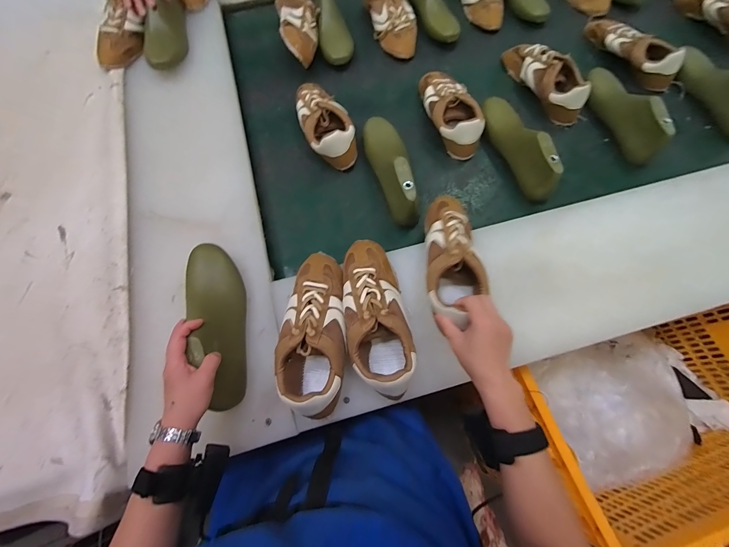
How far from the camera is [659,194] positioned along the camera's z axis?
2.032 ft

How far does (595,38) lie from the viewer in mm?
800

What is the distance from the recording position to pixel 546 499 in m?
0.319

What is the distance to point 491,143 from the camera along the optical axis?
0.674 meters

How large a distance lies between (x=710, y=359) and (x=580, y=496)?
2.131 feet

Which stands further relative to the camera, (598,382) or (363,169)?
(598,382)

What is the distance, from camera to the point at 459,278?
1.645ft

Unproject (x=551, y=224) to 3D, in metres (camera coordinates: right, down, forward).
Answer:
(0.338, -0.088, 0.573)

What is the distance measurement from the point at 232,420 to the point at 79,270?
388 mm

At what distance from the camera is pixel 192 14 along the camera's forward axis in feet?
2.638

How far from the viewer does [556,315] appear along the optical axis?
52.9 centimetres

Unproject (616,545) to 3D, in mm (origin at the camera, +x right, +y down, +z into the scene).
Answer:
(397, 428, 498)

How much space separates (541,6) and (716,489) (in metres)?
1.154

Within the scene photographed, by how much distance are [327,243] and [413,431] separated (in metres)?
0.374

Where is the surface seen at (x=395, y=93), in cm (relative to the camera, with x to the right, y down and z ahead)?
(7.6, -44.0, 77.4)

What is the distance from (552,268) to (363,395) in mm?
391

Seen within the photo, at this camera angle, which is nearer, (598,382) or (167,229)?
(167,229)

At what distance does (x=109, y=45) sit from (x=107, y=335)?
0.678 m

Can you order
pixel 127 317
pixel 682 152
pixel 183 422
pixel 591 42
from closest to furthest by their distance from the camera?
pixel 183 422
pixel 127 317
pixel 682 152
pixel 591 42

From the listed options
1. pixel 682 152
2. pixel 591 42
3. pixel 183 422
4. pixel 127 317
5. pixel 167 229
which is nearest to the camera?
pixel 183 422

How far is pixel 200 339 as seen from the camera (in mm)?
422

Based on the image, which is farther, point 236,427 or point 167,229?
point 167,229

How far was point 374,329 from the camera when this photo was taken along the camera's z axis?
1.483 ft
